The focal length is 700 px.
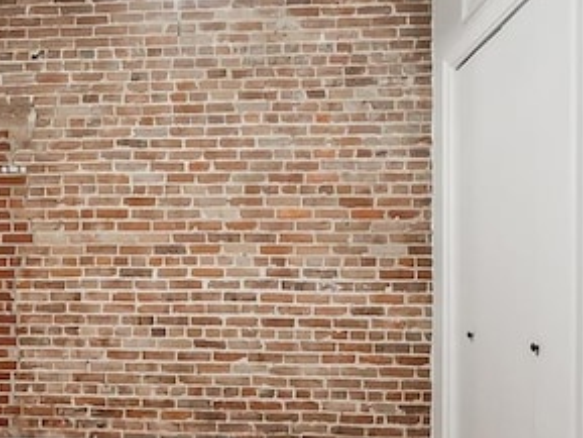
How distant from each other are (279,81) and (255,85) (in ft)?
0.42

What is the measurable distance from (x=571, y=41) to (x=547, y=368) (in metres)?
1.05

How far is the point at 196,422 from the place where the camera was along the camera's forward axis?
364cm

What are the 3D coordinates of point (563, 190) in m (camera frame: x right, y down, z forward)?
(0.85, -0.08, 2.38)

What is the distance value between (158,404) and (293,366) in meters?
0.76

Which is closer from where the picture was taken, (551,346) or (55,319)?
(551,346)

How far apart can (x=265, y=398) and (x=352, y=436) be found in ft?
1.64

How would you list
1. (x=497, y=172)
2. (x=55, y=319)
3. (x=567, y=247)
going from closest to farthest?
(x=567, y=247) → (x=497, y=172) → (x=55, y=319)

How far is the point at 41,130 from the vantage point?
3.73m

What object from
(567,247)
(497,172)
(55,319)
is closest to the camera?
(567,247)

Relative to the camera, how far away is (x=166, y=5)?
12.5ft

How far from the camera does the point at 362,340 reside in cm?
373

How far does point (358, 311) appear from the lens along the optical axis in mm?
3738

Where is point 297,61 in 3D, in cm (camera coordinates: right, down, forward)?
(1, -82, 383)

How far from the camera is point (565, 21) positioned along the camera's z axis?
242cm

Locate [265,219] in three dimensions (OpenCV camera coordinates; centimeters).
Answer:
(-15, 1, 374)

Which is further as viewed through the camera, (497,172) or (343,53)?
(343,53)

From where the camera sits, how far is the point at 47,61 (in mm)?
3781

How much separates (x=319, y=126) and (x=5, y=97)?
1724 mm

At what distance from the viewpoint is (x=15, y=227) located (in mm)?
3682

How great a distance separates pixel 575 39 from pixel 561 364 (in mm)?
1009

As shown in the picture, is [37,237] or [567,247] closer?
[567,247]

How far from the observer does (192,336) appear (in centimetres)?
368
